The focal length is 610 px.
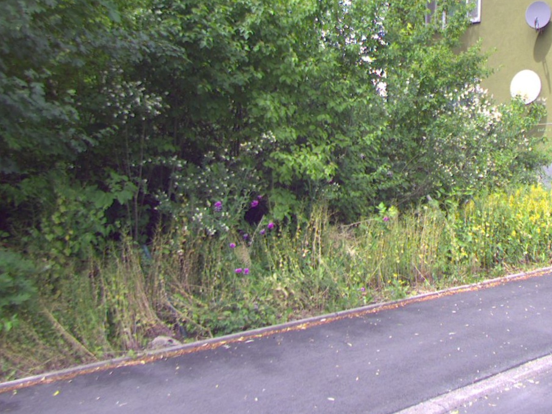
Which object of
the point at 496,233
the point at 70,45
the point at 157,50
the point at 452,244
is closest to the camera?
the point at 70,45

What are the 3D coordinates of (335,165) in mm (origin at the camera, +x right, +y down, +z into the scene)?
(629, -422, 6364)

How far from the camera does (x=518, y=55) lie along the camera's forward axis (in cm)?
1471

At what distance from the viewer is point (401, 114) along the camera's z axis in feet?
27.7

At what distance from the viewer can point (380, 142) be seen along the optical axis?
27.8 feet

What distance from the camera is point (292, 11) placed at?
6.37 m

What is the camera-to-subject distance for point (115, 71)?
19.2 ft

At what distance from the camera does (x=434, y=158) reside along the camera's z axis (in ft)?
26.8

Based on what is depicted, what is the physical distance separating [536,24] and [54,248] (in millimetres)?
12629

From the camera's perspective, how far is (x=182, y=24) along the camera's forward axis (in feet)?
19.2

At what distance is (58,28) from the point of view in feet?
16.5

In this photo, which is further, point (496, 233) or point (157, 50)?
point (496, 233)

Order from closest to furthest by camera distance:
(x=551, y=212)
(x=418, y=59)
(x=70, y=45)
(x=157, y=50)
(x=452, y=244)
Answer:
1. (x=70, y=45)
2. (x=157, y=50)
3. (x=452, y=244)
4. (x=551, y=212)
5. (x=418, y=59)

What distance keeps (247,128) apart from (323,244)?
1512 mm

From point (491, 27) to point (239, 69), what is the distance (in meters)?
11.0

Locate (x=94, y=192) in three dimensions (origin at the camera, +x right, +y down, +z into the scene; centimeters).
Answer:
(-191, -16, 668)

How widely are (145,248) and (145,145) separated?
46.9 inches

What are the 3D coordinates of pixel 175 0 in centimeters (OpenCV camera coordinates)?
(-96, -191, 582)

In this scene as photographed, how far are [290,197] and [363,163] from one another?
3.44ft

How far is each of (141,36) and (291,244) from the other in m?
2.56

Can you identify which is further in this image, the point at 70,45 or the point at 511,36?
the point at 511,36

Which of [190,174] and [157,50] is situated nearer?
[157,50]

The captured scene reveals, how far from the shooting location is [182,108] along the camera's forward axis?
21.2 feet
